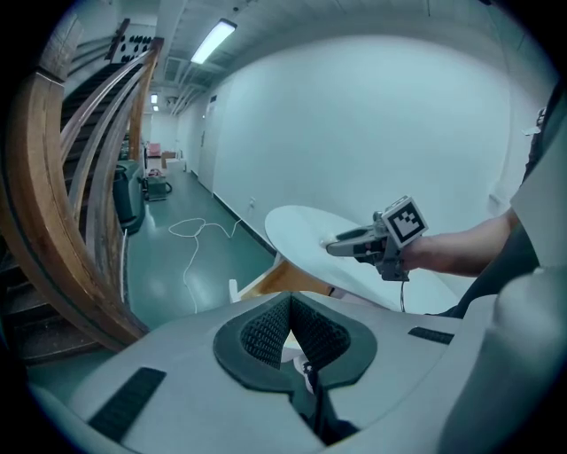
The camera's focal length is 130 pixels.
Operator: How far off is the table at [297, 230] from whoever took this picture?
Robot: 50.8 centimeters
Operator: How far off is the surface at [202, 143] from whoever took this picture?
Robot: 230.7 centimeters
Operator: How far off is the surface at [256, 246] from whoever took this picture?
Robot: 146.9 centimeters
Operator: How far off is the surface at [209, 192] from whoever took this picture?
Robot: 236.4 centimeters
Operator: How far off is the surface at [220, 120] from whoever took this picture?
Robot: 171.4 centimeters
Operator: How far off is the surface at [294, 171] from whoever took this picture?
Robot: 105.5 centimeters
